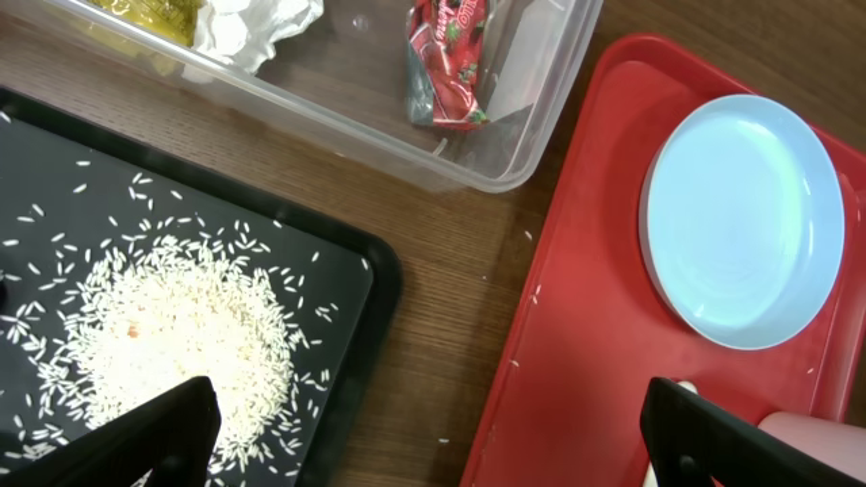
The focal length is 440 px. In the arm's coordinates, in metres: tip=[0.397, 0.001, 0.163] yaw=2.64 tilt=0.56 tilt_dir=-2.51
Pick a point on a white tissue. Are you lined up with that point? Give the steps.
White tissue: pixel (241, 26)
Going straight down, the gripper lands at: (357, 313)
Error right in the image ≈ -0.062 m
Error up in the image ≈ 0.144 m
Image right, in the arm's axes = (cos(yaw), sin(yaw)) = (cos(2.64), sin(2.64)) = (-0.877, 0.481)
Image up, in the arm's axes = (-sin(yaw), cos(yaw)) = (-0.481, -0.877)
Move = error right · image right + error up · image up = -0.062 · (-0.877, 0.481) + 0.144 · (-0.481, -0.877) = (-0.015, -0.156) m
Target = tip + move = (0.397, 0.001) + (-0.015, -0.156) = (0.382, -0.155) m
Length of the move = √((-0.015)² + (-0.156)²) = 0.157 m
Lined up (within 0.02 m)? 0.157 ≥ 0.02, so no
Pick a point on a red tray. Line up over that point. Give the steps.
Red tray: pixel (597, 338)
Going straight down, the gripper lands at: (357, 313)
Error right in the image ≈ 0.165 m
Error up in the image ≈ -0.021 m
Image right, in the arm's axes = (cos(yaw), sin(yaw)) = (cos(2.64), sin(2.64)) = (-0.877, 0.481)
Image up, in the arm's axes = (-sin(yaw), cos(yaw)) = (-0.481, -0.877)
Move = error right · image right + error up · image up = 0.165 · (-0.877, 0.481) + (-0.021) · (-0.481, -0.877) = (-0.135, 0.098) m
Target = tip + move = (0.397, 0.001) + (-0.135, 0.098) = (0.262, 0.099) m
Length of the move = √((-0.135)² + 0.098²) = 0.167 m
Already lined up (within 0.02 m)? 0.167 ≥ 0.02, so no
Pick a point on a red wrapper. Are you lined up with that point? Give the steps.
Red wrapper: pixel (447, 20)
Going straight down, the gripper lands at: (357, 313)
Error right in the image ≈ 0.045 m
Error up in the image ≈ 0.167 m
Image right, in the arm's axes = (cos(yaw), sin(yaw)) = (cos(2.64), sin(2.64)) = (-0.877, 0.481)
Image up, in the arm's axes = (-sin(yaw), cos(yaw)) = (-0.481, -0.877)
Move = error right · image right + error up · image up = 0.045 · (-0.877, 0.481) + 0.167 · (-0.481, -0.877) = (-0.120, -0.125) m
Target = tip + move = (0.397, 0.001) + (-0.120, -0.125) = (0.277, -0.124) m
Length of the move = √((-0.120)² + (-0.125)²) = 0.173 m
Lined up (within 0.02 m)? 0.173 ≥ 0.02, so no
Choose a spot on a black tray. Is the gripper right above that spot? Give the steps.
Black tray: pixel (56, 140)
Going straight down, the gripper lands at: (357, 313)
Error right in the image ≈ -0.153 m
Error up in the image ≈ 0.090 m
Image right, in the arm's axes = (cos(yaw), sin(yaw)) = (cos(2.64), sin(2.64)) = (-0.877, 0.481)
Image up, in the arm's axes = (-sin(yaw), cos(yaw)) = (-0.481, -0.877)
Move = error right · image right + error up · image up = -0.153 · (-0.877, 0.481) + 0.090 · (-0.481, -0.877) = (0.091, -0.153) m
Target = tip + move = (0.397, 0.001) + (0.091, -0.153) = (0.488, -0.152) m
Length of the move = √(0.091² + (-0.153)²) = 0.178 m
Lined up (within 0.02 m)? 0.178 ≥ 0.02, so no
